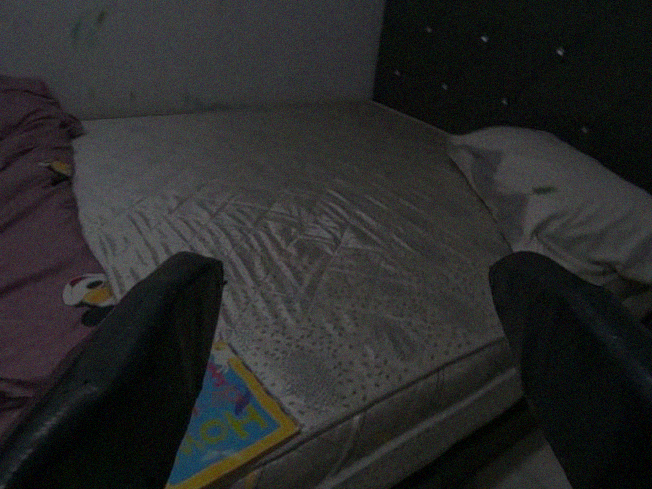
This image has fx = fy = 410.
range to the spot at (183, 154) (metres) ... 1.16
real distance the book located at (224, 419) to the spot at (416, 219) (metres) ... 0.63
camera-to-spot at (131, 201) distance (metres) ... 0.91
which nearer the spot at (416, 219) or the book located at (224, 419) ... book located at (224, 419)
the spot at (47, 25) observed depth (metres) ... 1.18
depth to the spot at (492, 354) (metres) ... 0.64
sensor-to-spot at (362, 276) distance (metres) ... 0.75
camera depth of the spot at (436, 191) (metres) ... 1.11
